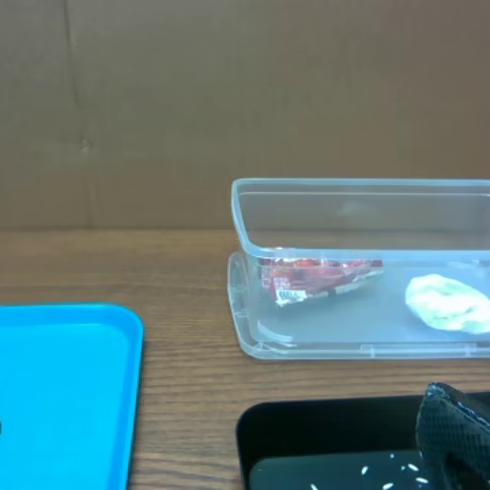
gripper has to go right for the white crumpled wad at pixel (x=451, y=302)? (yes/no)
yes
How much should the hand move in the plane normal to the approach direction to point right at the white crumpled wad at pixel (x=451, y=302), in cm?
20.7 centimeters to the right / 12.9 centimeters down
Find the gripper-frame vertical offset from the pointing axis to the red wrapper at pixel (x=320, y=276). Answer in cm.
9.8 centimeters down
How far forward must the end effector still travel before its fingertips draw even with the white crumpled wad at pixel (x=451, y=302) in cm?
24.7 centimeters
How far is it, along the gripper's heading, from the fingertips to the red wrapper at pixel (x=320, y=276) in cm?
23.6 centimeters
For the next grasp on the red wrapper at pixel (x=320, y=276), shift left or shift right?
right
